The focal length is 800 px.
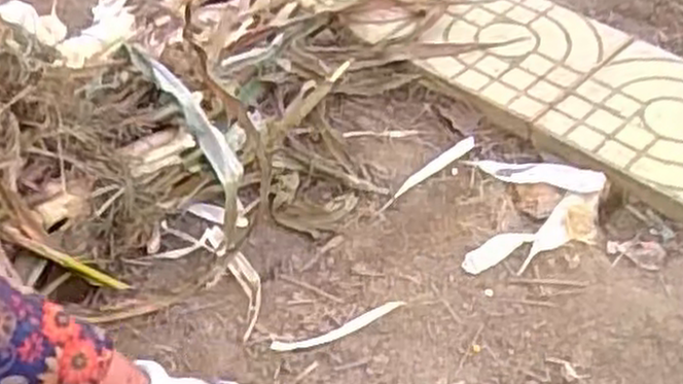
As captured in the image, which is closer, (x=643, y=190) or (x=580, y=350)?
(x=580, y=350)

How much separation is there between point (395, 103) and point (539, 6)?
0.33 m

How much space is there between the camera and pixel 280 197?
3.362ft

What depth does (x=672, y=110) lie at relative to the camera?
112.7cm

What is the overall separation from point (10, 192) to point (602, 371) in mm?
638

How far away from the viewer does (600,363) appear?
0.87m

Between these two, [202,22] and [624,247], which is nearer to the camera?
[624,247]

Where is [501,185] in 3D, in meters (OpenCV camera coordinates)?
(0.216, -0.008, 1.072)

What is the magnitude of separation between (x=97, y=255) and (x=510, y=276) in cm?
47.6

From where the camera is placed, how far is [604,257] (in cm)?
97.9

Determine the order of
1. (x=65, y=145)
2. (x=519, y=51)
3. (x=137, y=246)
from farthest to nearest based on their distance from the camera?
(x=519, y=51) → (x=137, y=246) → (x=65, y=145)

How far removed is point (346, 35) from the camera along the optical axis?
127.9 cm

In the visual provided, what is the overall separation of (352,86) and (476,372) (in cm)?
51.8

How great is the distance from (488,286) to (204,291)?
333 millimetres

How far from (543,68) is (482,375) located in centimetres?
54.7

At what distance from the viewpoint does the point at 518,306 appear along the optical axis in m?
0.93

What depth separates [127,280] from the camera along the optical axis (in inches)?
37.08

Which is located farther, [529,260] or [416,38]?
[416,38]

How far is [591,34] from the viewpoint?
127.0cm

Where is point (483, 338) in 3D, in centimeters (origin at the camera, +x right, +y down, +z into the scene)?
(16.0, 16.4, 89.2)

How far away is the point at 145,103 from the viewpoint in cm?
91.0

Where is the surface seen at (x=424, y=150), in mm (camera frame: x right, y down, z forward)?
(116, -57, 1121)

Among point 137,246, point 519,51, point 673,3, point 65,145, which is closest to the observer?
point 65,145
